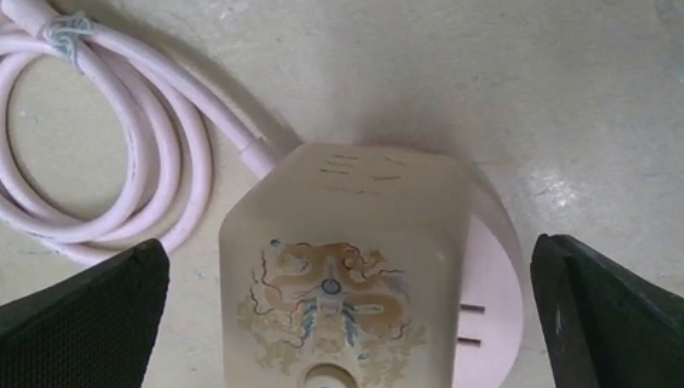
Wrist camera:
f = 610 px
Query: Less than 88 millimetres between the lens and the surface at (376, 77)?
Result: No
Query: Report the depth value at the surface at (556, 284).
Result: 134 millimetres
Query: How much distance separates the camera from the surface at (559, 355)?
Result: 134 millimetres
